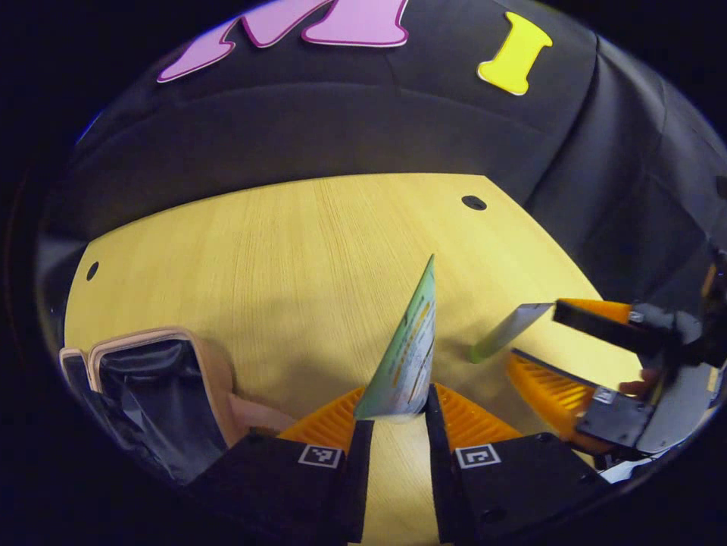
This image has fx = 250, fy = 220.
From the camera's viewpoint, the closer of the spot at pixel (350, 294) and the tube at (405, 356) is the tube at (405, 356).
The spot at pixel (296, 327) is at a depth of 261 millimetres.
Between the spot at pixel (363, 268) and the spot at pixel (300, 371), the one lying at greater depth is the spot at pixel (363, 268).
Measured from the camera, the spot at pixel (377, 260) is 331 millimetres away.
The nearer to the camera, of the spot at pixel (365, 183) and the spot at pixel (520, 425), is the spot at pixel (520, 425).
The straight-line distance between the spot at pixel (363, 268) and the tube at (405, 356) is 227 millimetres.
